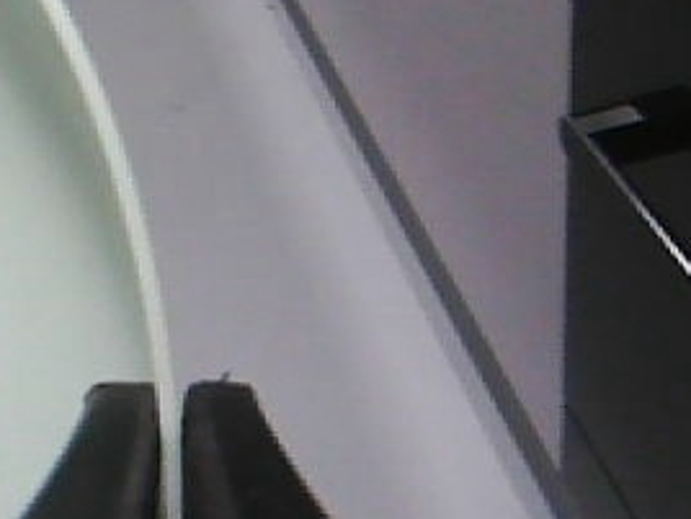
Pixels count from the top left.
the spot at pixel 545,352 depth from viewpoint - 104cm
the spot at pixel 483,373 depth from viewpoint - 129cm
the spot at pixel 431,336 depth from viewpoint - 139cm
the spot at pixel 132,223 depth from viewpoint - 12cm
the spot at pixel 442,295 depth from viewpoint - 137cm
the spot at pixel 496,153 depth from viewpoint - 100cm
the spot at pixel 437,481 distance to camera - 127cm
